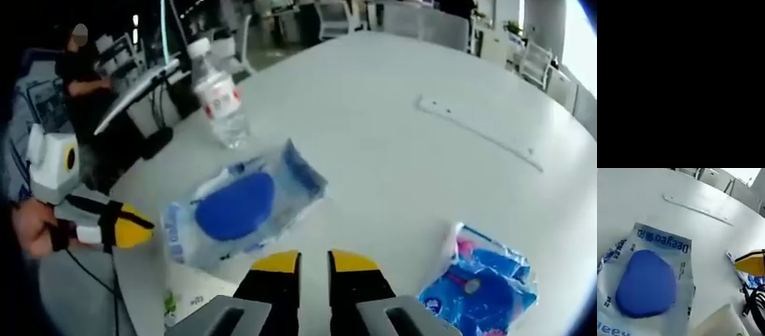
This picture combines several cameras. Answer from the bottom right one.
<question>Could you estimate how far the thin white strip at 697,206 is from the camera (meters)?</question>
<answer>Estimated at 0.577 m.</answer>
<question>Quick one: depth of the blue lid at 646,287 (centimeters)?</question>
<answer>Maybe 19.6 cm.</answer>
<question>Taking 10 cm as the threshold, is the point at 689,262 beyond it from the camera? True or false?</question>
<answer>true</answer>
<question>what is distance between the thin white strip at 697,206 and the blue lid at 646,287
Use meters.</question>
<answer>About 0.443 m, straight-line.</answer>
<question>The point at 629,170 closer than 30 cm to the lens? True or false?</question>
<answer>false</answer>
